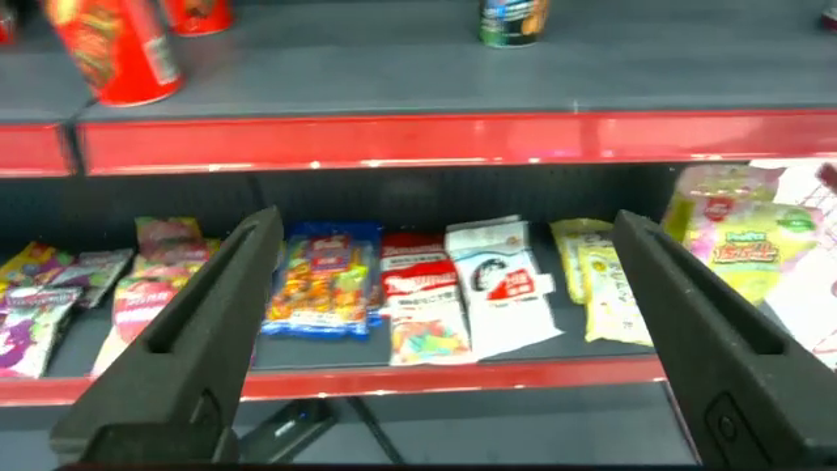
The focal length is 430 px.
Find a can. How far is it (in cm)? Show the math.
Position in the image: (111, 34)
Edges: (75, 64), (157, 23)
Apparent size = √((157 - 75)² + (64 - 23)²) = 92 px
Physical size ≈ 7.3 cm
Distance from the camera = focal length × physical size / apparent size = 430 × 7.3 / 92 = 34.1 cm
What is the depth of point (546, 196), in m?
0.789
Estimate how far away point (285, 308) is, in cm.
66.0
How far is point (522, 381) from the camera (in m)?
0.656
